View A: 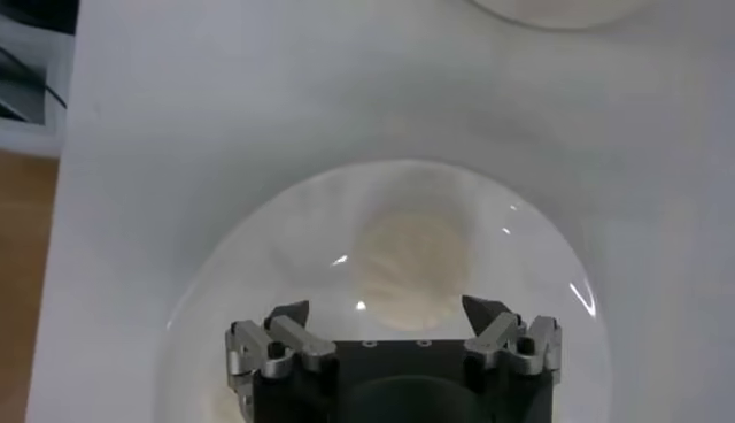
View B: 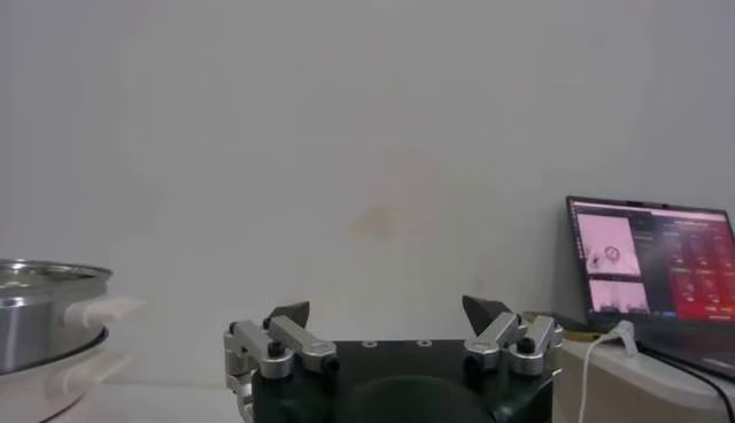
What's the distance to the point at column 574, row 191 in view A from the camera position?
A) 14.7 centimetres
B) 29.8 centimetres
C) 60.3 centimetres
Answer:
B) 29.8 centimetres
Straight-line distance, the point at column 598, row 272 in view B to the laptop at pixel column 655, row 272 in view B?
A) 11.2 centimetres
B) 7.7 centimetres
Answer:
A) 11.2 centimetres
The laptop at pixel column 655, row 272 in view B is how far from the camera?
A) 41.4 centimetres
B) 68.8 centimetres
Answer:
B) 68.8 centimetres
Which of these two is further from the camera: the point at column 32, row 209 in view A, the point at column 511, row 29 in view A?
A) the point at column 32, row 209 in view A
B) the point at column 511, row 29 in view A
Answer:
A) the point at column 32, row 209 in view A
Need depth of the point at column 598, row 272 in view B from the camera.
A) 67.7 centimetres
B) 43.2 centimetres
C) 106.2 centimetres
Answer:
A) 67.7 centimetres
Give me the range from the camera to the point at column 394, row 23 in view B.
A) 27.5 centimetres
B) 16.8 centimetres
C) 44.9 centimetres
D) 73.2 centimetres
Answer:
D) 73.2 centimetres
